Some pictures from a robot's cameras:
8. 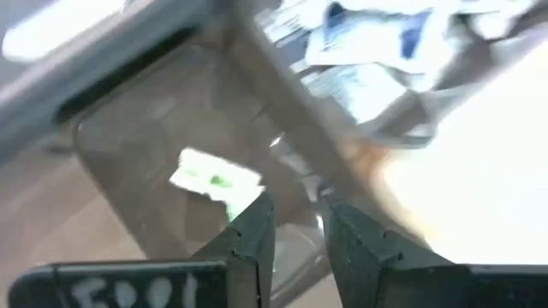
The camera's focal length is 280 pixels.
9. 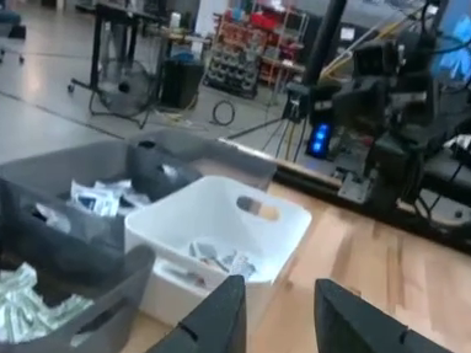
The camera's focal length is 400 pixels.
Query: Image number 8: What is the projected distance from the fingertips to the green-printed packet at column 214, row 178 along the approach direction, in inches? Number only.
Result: 2.6
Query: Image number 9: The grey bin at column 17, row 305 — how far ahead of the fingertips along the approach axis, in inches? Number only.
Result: 5.9
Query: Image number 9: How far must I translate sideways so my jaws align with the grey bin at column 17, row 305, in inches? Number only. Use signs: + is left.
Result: +6.9
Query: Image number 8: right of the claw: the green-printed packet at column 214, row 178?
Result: no
